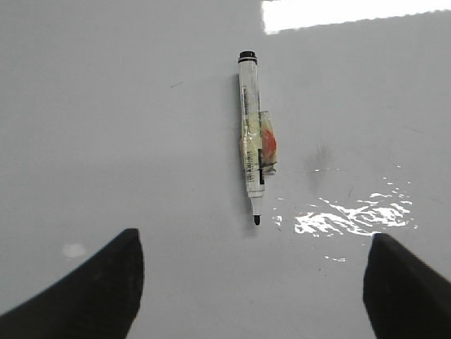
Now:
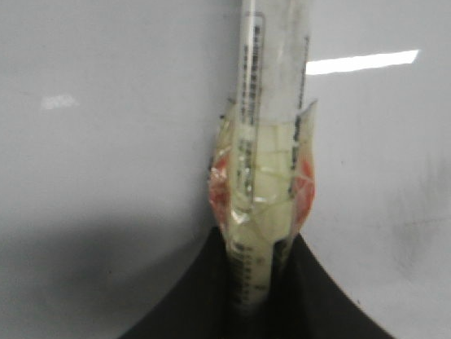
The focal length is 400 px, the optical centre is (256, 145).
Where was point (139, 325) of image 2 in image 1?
on the gripper
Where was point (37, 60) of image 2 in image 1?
[181, 108]
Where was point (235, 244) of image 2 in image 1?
[246, 152]
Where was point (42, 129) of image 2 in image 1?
[178, 132]
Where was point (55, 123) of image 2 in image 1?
[183, 130]
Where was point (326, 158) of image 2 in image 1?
[279, 144]
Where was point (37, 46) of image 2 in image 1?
[182, 104]
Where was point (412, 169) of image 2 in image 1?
[311, 149]
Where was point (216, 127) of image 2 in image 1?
[240, 132]
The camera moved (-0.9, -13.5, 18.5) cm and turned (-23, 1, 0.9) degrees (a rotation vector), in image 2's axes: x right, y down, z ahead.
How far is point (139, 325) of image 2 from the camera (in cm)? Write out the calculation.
Same point in image 1: it moves with the camera, so can't triangulate
Depth by eye ≈ 6.8 cm
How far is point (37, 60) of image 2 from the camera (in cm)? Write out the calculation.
Same point in image 1: (181, 108)
Lens distortion: small
With the camera's turn undone = (181, 108) rotated by (23, -1, -0.9) degrees = (161, -69)
Disparity in y = -69 − 60 = -129 px
Pixels from centre = -69 − 145 = -214 px
Depth = (focal length × move down − pixels from centre × move ahead) ÷ disparity = (400 × (-13.5) − (-214) × 18.5) ÷ (-129) = (-5400 − (-3959)) ÷ (-129) = -1441 ÷ (-129) = 11.2 cm
